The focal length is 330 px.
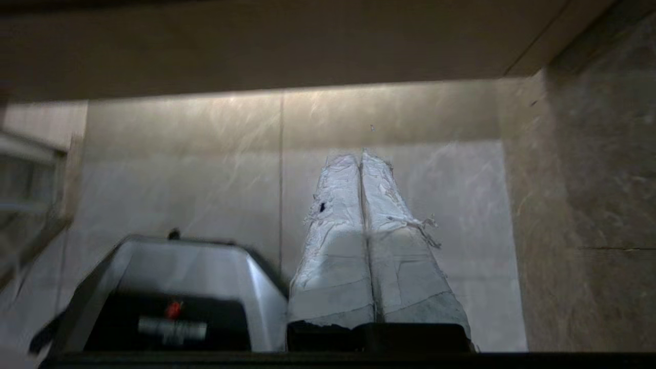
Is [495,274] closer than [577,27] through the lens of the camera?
No

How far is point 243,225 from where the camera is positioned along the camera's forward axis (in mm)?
845

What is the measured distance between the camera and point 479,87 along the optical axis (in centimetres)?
86.9

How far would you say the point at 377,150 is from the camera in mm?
861

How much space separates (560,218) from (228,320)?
63.6 centimetres

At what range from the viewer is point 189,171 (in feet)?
2.793

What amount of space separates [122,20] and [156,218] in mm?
544

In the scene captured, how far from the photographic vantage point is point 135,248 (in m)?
0.584

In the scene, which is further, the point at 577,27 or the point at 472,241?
the point at 472,241

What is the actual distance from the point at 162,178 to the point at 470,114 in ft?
2.709

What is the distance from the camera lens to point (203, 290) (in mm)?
578

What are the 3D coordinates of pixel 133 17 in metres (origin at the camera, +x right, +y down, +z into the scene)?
(-0.269, -0.230, 0.446)

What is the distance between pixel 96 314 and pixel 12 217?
41.2 cm

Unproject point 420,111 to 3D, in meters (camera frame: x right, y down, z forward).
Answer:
(0.242, -0.195, 0.871)

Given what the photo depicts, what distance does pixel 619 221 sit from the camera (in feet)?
1.528

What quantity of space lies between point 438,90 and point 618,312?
2.010ft

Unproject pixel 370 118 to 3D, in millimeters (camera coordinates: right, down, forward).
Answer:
(109, -178, 877)

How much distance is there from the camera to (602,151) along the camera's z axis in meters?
0.491

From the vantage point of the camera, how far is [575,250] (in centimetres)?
56.9

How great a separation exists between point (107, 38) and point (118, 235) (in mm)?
546
